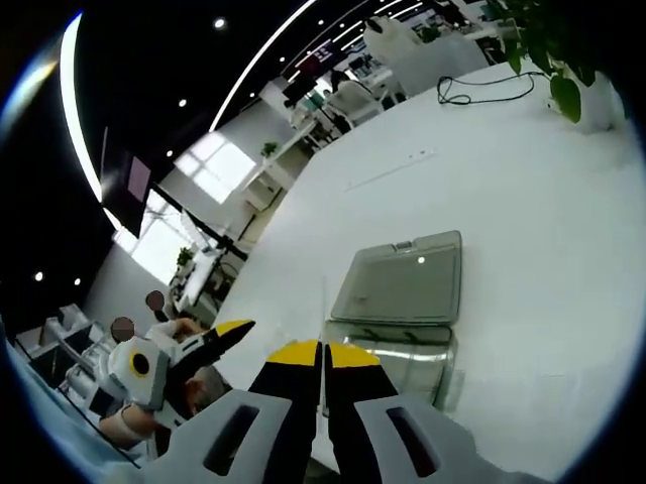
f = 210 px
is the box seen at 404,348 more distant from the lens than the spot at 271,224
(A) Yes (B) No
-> B
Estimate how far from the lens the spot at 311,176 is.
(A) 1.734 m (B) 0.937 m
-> B
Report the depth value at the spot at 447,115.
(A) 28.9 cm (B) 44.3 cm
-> B
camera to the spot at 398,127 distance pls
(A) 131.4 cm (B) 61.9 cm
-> B
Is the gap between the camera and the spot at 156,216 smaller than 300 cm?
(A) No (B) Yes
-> A
